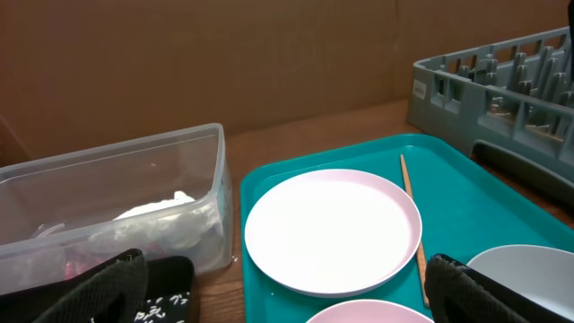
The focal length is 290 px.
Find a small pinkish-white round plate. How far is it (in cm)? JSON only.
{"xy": [334, 227], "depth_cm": 32.9}
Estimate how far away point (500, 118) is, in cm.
35.7
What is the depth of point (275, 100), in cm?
59.5
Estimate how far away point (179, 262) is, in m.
0.272
